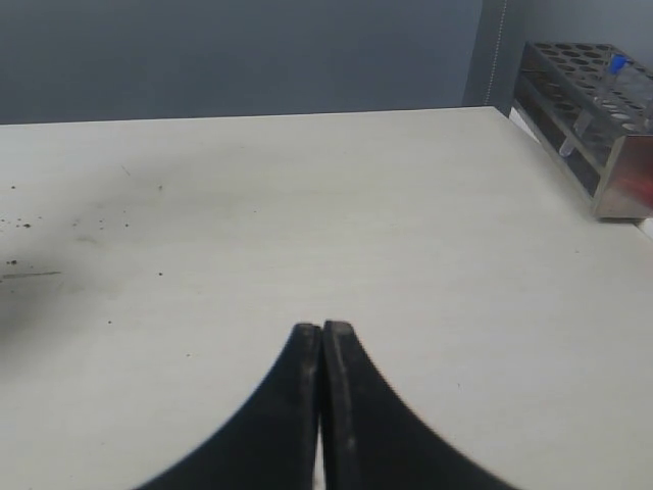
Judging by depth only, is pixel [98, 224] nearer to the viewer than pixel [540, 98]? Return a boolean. true
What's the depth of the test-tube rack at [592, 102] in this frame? about 49.1 cm
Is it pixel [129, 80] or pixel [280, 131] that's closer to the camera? pixel [280, 131]
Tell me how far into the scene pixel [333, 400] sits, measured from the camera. about 8.6 cm
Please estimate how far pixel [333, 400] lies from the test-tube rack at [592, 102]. about 50.3 cm
